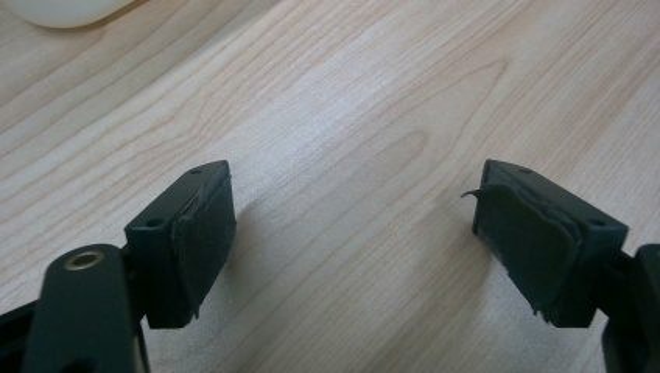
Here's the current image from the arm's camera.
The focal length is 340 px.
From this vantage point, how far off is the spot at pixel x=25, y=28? Approx. 5.4 inches.
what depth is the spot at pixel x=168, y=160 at Approx. 4.5 inches.
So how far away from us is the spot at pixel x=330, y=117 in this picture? Approx. 4.7 inches.
